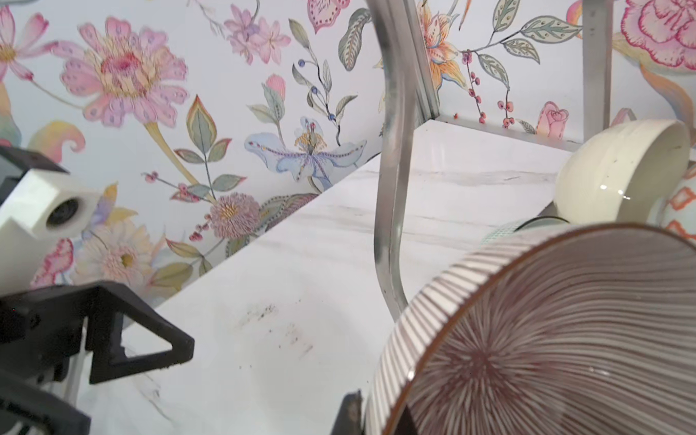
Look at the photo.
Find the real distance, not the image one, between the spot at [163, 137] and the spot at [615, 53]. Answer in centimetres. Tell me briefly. Going straight from the spot at [163, 137] to the spot at [615, 53] covers 63.8 centimetres.
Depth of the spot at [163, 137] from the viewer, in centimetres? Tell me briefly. From where the picture was taken, the spot at [163, 137] is about 55.8 centimetres away.
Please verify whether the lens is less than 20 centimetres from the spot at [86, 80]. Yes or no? no
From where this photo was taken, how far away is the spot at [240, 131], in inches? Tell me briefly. From the lens, the spot at [240, 131] is about 23.9 inches away.
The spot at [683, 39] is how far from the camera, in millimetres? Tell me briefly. The spot at [683, 39] has a depth from the camera of 338 millimetres.
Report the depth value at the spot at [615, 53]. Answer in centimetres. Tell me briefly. The spot at [615, 53] appears at a camera distance of 39.7 centimetres.
